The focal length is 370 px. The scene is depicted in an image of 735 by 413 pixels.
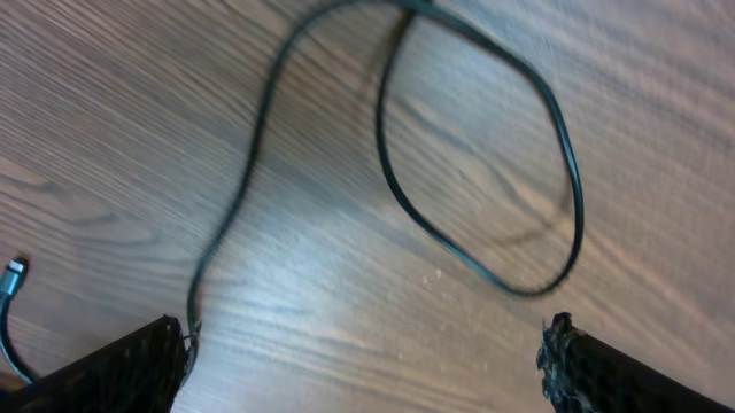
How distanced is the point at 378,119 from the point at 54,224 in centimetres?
22.2

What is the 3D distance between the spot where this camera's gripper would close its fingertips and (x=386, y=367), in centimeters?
22.1

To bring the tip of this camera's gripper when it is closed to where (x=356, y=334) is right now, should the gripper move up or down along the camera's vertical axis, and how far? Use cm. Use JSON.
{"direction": "down", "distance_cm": 6.2}

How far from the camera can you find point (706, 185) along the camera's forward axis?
0.235m

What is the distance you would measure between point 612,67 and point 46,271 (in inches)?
15.11

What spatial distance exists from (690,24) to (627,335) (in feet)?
0.709

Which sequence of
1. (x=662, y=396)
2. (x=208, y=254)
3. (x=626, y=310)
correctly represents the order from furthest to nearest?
(x=626, y=310) > (x=208, y=254) > (x=662, y=396)

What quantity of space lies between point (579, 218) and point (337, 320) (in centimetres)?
18.2

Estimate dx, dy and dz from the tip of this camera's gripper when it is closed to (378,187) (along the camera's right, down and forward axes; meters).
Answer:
(0.006, -0.046, 0.138)

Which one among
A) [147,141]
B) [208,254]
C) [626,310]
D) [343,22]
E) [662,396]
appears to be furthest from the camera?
[626,310]

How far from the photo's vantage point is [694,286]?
266 mm

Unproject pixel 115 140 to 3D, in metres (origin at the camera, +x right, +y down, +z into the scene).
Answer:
(-0.151, -0.040, 0.220)

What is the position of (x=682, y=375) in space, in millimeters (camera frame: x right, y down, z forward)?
(255, 138, 301)

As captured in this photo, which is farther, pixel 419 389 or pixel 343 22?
pixel 419 389

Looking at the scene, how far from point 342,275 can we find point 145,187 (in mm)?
139

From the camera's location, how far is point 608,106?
21.4cm

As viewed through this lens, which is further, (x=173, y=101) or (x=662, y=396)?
(x=173, y=101)

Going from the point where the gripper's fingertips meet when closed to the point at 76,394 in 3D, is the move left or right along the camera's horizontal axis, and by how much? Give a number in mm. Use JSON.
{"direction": "left", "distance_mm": 49}

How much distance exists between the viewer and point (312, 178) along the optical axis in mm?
231

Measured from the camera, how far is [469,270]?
25.9 centimetres

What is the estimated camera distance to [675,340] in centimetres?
28.6

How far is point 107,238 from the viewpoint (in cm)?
24.6

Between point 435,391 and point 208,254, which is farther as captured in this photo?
point 435,391

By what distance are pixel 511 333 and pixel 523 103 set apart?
0.560 ft

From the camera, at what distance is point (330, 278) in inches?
10.25

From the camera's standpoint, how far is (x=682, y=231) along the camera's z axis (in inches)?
9.75

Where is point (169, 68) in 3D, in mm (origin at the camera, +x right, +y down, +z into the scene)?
(-111, -77, 204)
